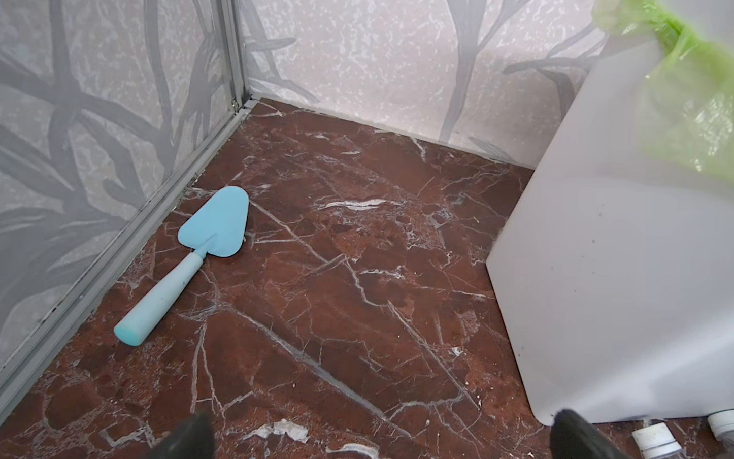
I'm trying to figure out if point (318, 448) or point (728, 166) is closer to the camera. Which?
The closer one is point (728, 166).
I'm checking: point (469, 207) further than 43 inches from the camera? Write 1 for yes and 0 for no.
0
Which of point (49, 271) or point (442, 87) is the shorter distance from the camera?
The closer one is point (49, 271).
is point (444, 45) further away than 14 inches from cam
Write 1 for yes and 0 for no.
1
